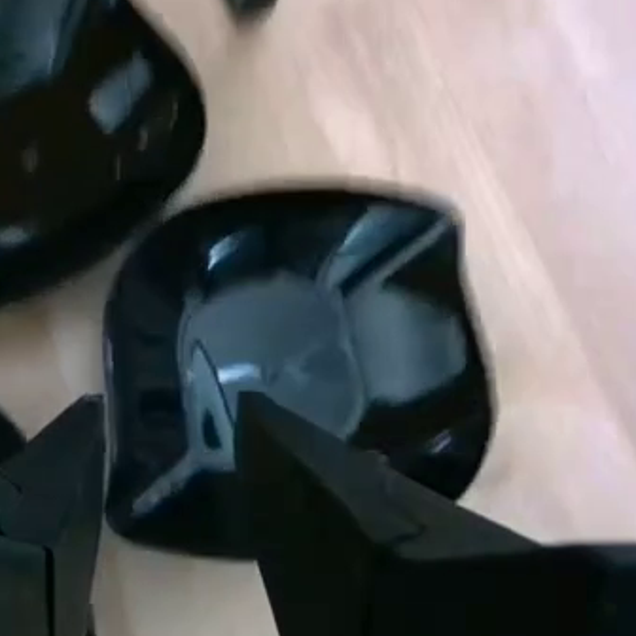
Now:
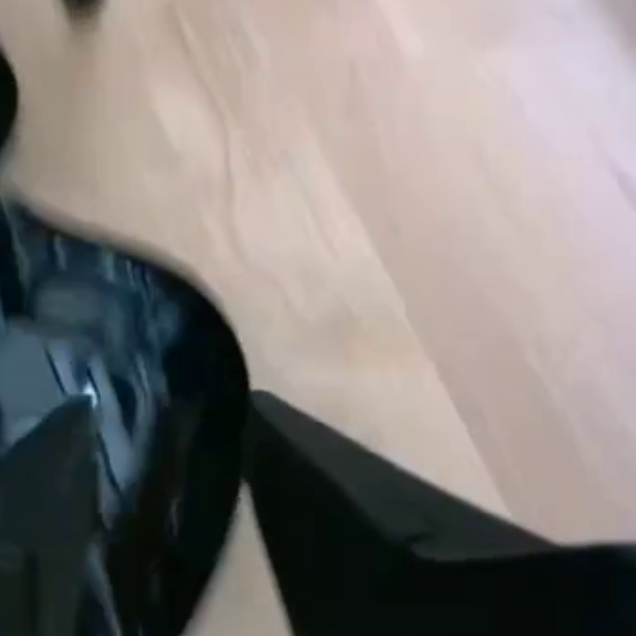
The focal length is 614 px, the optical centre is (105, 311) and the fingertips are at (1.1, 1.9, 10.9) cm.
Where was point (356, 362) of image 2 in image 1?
[529, 399]
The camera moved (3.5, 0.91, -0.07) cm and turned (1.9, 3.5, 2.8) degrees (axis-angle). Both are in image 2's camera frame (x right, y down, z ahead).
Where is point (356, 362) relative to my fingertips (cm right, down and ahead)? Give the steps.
Same point in image 1: (529, 399)
Lens distortion: small
With the camera's turn undone = (529, 399) rotated by (-1.9, -3.5, -2.8) degrees = (482, 397)
Parallax in x = 482 - 356 = 126 px
Pixels from centre = 482 - 105 = 377 px
Depth = (focal length * move right - pixels from centre * move ahead) / parallax = (614 * 3.5 - 377 * (-0.07)) / 126 = (2149 - (-26.39)) / 126 = 2175.39 / 126 = 17.3 cm
Right of the camera = (x - centre x) * depth / focal length = (356 - 105) * 17.3 / 614 = 7.1 cm
Down from the camera = (y - centre y) * depth / focal length = (362 - 311) * 17.3 / 614 = 1.4 cm
Offset = (right, down, depth) - fingertips = (7.1, 1.4, 17.3) - (1.1, 1.9, 10.9) = (6.0, -0.5, 6.4) cm
Would closing now pinch that exact spot? no
